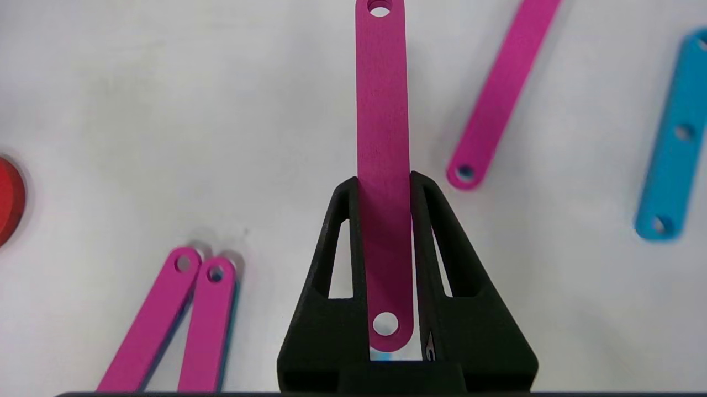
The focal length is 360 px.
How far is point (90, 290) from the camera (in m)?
0.208
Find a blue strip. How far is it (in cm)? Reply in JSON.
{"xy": [671, 143], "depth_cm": 17.9}
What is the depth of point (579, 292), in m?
0.178
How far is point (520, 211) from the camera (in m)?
0.187
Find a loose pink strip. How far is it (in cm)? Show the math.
Pixel: (499, 94)
Edges: (484, 83), (517, 98)
Size in pixels = √((517 − 484)² + (98 − 83)²) = 36 px
Actual size ≈ 1.8 cm
Distance = focal length × actual size ÷ size in pixels = 360 × 1.8 ÷ 36 = 18.0 cm
